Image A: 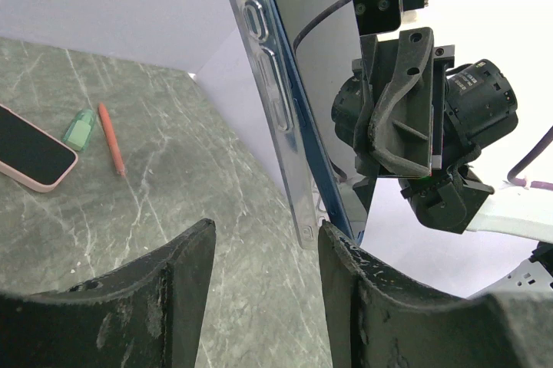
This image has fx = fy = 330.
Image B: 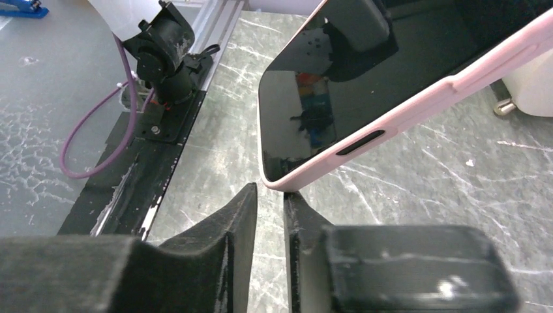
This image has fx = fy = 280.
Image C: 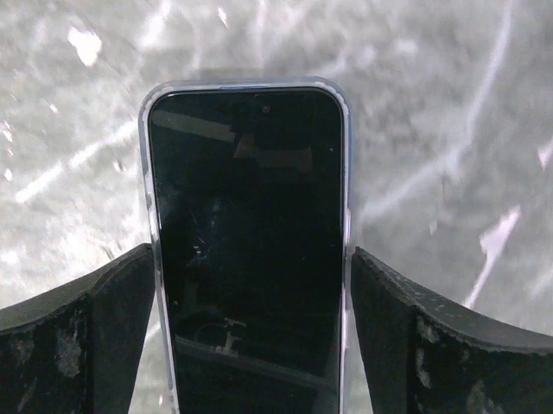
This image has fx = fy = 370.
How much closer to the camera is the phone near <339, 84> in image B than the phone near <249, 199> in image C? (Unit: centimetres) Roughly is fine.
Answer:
4 cm
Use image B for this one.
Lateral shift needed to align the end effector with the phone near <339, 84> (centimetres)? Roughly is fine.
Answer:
right by 3 cm
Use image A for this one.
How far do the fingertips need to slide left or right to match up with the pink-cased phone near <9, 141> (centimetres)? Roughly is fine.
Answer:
left by 29 cm
